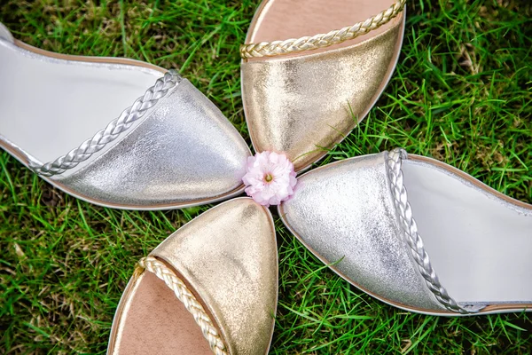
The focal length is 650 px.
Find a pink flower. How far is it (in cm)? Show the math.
Location: (269, 178)
Edge pixels: (265, 151), (274, 204)
Size in pixels = √((274 - 265)² + (204 - 151)²) = 54 px
Physical size ≈ 3.0 cm
Distance from the camera = focal length · physical size / size in pixels = 650 · 3.0 / 54 = 36.1 cm
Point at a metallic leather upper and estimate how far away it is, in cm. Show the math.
Location: (168, 157)
Edge pixels: (66, 189), (238, 134)
Size in pixels = √((238 - 66)² + (189 - 134)²) = 181 px
Physical size ≈ 10.0 cm
Distance from the camera = focal length · physical size / size in pixels = 650 · 10.0 / 181 = 35.9 cm
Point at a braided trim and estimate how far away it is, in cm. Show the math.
Location: (415, 237)
Edge pixels: (387, 157), (449, 310)
Size in pixels = √((449 - 387)² + (310 - 157)²) = 165 px
Physical size ≈ 8.5 cm
Distance from the camera = focal length · physical size / size in pixels = 650 · 8.5 / 165 = 33.5 cm
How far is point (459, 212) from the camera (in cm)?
37.5
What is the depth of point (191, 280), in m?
0.334
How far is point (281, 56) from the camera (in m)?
0.352
